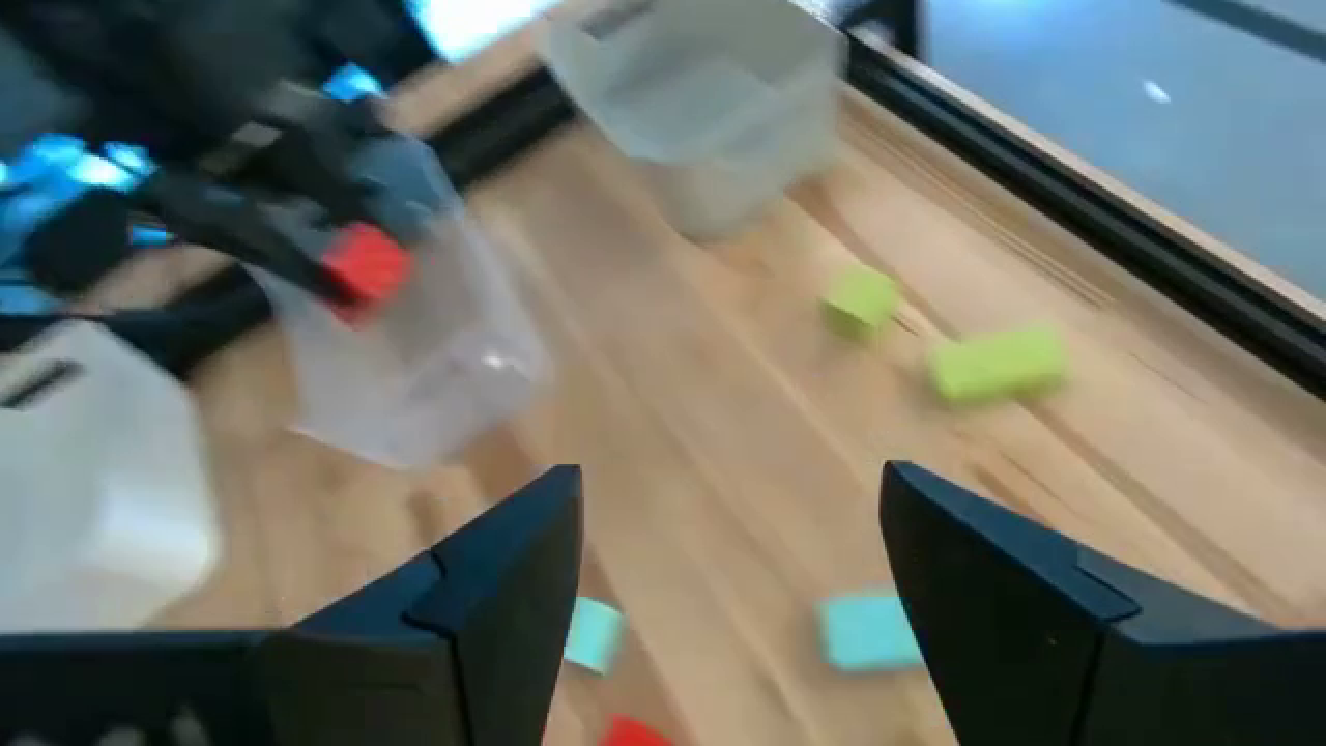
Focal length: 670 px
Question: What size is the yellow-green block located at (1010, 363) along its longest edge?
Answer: 0.064 metres.

